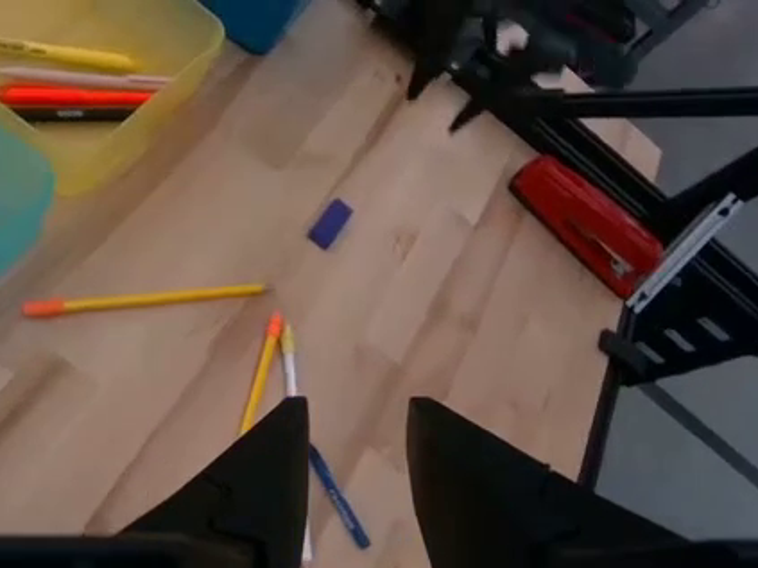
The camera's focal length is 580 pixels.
Query: Is the gripper pointing at the yellow stick seen at (275, 321) tightly enough, meaning within 5 cm?
Result: Nope.
Query: How far should I advance the hand so its fingertips are level with the yellow stick seen at (275, 321)?
Result: 33 cm.
